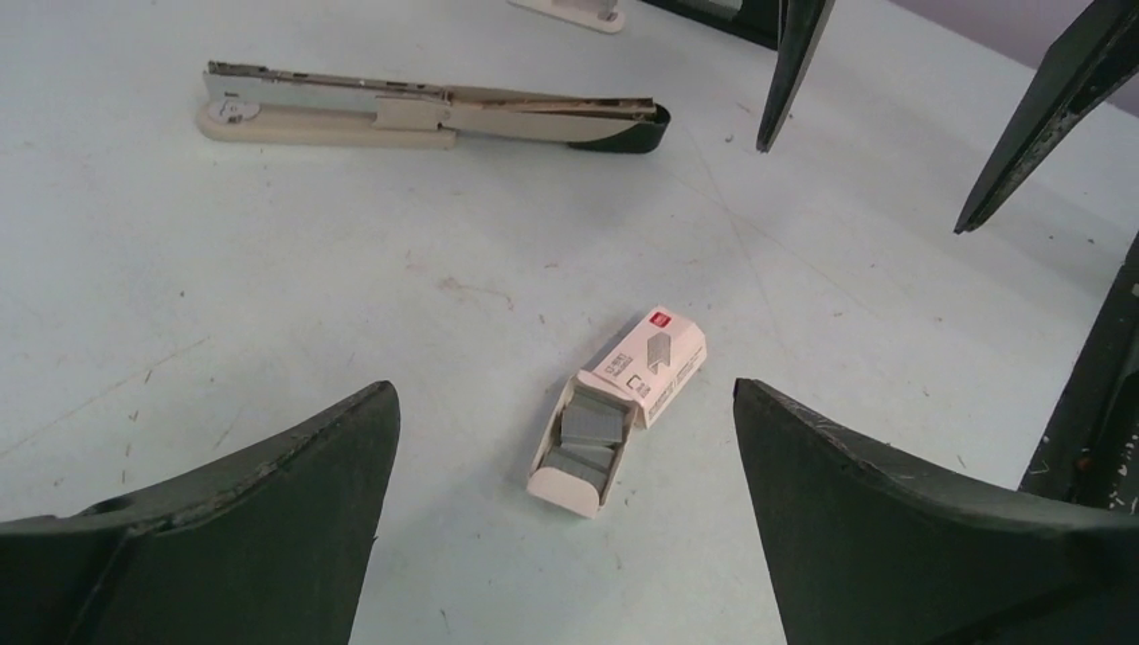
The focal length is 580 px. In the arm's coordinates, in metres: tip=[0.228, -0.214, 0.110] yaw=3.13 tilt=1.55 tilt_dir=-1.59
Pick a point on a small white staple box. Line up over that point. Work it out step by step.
Small white staple box: pixel (634, 382)
Spot straight below the gripper: (536, 530)
Error right in the picture ≈ 0.040 m
Error up in the picture ≈ 0.059 m
Picture right, in the arm's axes = (cos(yaw), sin(yaw)) = (cos(3.13), sin(3.13)) = (-1.000, 0.012)
Picture up, in the arm's axes = (-sin(yaw), cos(yaw)) = (-0.012, -1.000)
Move = error right × picture right + error up × picture up = 0.040 × (-1.000, 0.012) + 0.059 × (-0.012, -1.000) = (-0.041, -0.059) m
Target = tip + move = (0.228, -0.214) + (-0.041, -0.059) = (0.187, -0.273) m
Distance to move = √((-0.041)² + (-0.059)²) = 0.072 m
Lined up already (within 0.02 m)? 0.072 ≥ 0.02, so no
